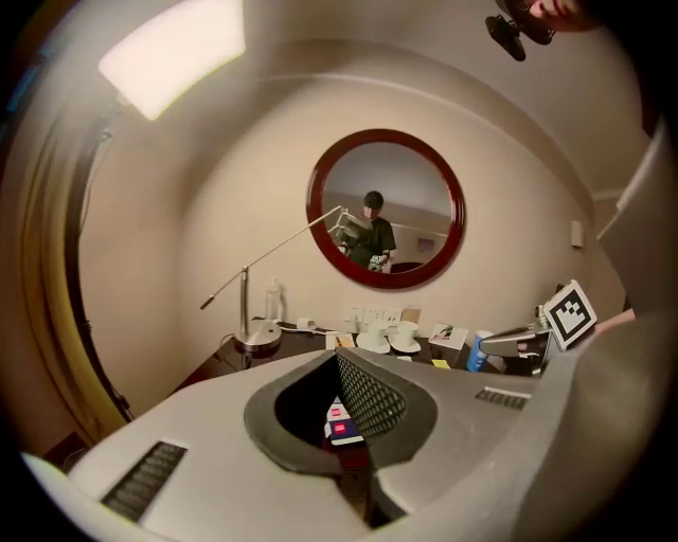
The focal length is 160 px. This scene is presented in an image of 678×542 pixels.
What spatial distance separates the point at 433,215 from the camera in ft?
2.276

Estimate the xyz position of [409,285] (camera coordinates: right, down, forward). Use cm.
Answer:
(34.6, 8.8, 70.7)

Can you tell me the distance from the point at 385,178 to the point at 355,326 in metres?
0.726

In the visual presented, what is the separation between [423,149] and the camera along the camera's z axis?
0.662 metres

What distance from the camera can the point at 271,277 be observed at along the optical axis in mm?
728

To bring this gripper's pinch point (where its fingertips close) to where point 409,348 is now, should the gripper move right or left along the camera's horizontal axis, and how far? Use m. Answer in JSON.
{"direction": "right", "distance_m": 0.312}

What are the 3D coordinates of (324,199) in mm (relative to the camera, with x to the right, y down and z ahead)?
(-49, -307, 696)

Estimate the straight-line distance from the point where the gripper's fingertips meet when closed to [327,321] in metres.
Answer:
0.670

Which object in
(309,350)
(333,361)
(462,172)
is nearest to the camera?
(333,361)

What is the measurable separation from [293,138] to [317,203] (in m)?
0.394

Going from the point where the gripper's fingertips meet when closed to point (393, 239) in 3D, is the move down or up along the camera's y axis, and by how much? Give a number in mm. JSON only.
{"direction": "up", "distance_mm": 177}

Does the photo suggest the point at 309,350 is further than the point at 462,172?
No

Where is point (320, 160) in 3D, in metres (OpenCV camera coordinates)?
(-0.071, -0.504, 0.673)

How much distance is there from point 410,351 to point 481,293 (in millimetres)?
580

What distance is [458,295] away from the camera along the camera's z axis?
73.2 centimetres

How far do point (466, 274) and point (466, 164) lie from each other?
2.085ft

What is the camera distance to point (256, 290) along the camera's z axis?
2.403 ft

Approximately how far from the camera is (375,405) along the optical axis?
64 millimetres

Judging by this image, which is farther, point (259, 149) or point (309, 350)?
point (259, 149)

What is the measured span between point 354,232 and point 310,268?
10.07 inches

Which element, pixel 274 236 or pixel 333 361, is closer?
pixel 333 361

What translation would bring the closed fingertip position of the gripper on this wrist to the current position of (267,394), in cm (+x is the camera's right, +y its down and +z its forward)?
(-3.7, 0.2, -5.5)

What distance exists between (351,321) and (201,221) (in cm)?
95.1

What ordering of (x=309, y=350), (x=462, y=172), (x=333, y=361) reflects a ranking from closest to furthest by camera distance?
1. (x=333, y=361)
2. (x=309, y=350)
3. (x=462, y=172)

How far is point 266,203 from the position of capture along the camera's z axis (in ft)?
2.301

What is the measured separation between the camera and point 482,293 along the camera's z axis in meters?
0.728

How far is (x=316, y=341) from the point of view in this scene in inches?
24.33
